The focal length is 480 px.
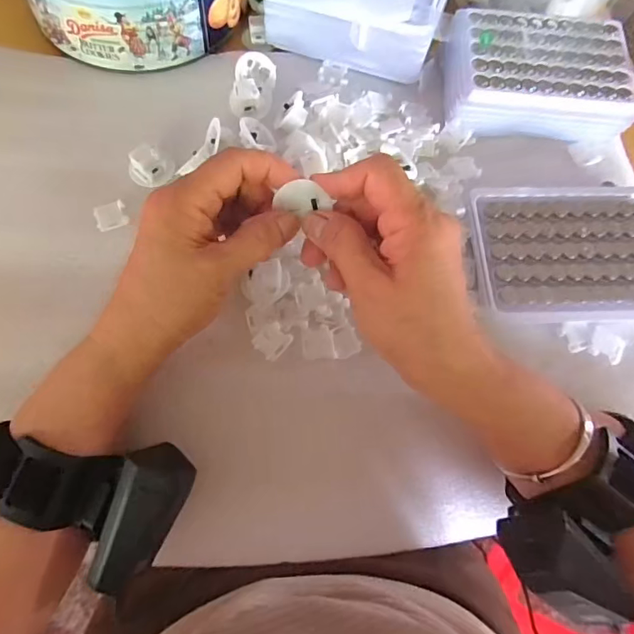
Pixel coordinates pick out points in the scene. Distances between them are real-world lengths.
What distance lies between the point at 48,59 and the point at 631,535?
0.490 m

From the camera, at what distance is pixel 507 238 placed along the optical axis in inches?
12.90

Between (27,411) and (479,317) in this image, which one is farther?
(479,317)

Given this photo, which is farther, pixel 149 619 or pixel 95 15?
pixel 149 619

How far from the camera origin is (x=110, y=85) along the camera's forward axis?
0.354 m

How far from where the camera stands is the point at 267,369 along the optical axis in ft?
1.008

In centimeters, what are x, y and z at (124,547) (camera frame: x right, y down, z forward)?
(-9.7, 11.4, 24.4)

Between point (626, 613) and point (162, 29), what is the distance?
449 millimetres

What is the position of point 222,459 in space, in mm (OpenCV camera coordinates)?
(-58, 86, 296)

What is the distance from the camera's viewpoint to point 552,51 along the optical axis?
0.356m

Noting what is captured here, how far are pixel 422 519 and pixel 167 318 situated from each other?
0.645 ft

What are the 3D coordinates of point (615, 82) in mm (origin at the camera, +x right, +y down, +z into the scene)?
(216, -171, 350)

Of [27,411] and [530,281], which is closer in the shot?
[27,411]

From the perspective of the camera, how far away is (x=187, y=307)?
9.28 inches

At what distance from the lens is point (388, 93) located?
37.2 centimetres

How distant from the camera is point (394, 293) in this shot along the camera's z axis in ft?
0.753

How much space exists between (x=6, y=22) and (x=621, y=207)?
51.7cm

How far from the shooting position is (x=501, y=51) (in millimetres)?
351

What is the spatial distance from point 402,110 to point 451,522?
0.291 meters

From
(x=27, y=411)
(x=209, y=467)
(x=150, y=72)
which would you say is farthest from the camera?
(x=150, y=72)

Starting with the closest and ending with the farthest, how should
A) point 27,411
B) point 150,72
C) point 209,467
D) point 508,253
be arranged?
point 27,411 → point 209,467 → point 508,253 → point 150,72

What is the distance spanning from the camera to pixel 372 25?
13.04 inches

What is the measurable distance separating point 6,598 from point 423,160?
14.18 inches
